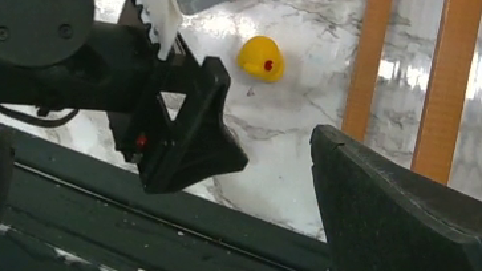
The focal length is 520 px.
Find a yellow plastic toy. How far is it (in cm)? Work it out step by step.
Location: (260, 59)
Endpoints: (254, 76), (272, 41)
Apparent span = sqrt((272 - 254)^2 + (76 - 41)^2) = 39 px
True span: about 3.4 cm
Distance = focal length * true span / apparent span = 520 * 3.4 / 39 = 45.3 cm
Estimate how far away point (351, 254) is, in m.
0.113
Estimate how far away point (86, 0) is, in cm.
23.3
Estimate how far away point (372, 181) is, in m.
0.100
